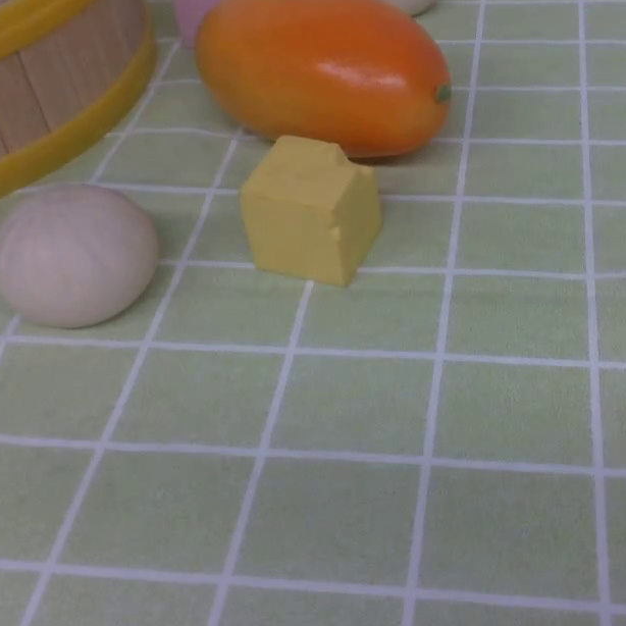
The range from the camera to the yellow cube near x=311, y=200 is 29.9 cm.
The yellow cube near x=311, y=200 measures 5.2 cm across.
